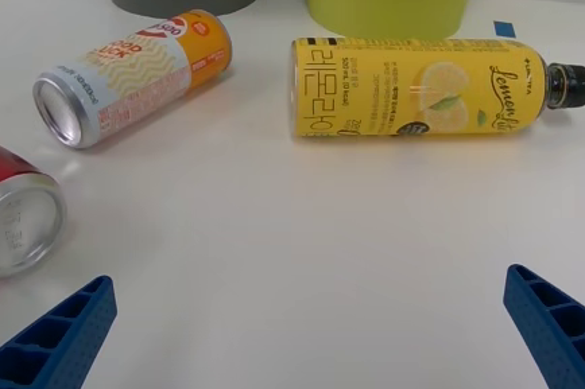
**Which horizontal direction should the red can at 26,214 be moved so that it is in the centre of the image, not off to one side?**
right

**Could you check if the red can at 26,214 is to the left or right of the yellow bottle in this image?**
left

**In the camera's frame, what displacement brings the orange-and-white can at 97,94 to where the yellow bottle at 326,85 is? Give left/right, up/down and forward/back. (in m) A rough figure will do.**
right by 0.14 metres, up by 0.01 metres, forward by 0.01 metres

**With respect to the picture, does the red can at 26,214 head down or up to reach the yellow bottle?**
up

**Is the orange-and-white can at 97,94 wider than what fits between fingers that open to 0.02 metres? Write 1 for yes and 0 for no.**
1

